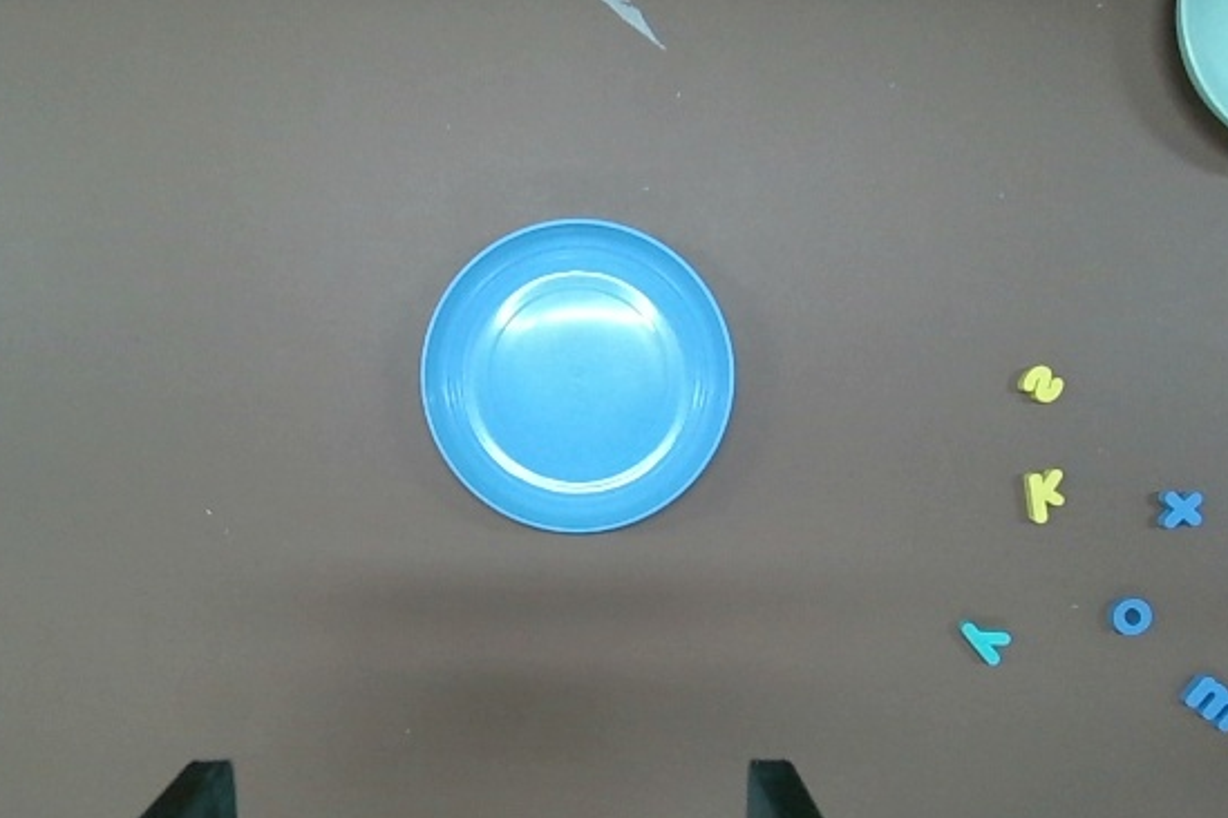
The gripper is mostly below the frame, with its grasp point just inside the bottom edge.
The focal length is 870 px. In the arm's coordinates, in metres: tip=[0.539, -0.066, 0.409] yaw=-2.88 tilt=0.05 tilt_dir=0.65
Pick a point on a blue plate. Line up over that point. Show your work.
Blue plate: pixel (578, 363)
Going straight down, the gripper lands at: (561, 481)
Gap right in the picture ≈ 0.011 m
Gap up in the picture ≈ 0.077 m
Picture right, in the arm's axes = (cos(yaw), sin(yaw)) = (cos(-2.88), sin(-2.88)) = (-0.966, -0.259)
Picture up, in the arm's axes = (-sin(yaw), cos(yaw)) = (0.259, -0.966)
Move = gap right * picture right + gap up * picture up = 0.011 * (-0.966, -0.259) + 0.077 * (0.259, -0.966) = (0.009, -0.077) m
Target = tip + move = (0.539, -0.066) + (0.009, -0.077) = (0.548, -0.143) m
Distance to move = sqrt(0.009^2 + (-0.077)^2) = 0.078 m
Lined up before the move (within 0.02 m)? 0.078 >= 0.02, so no
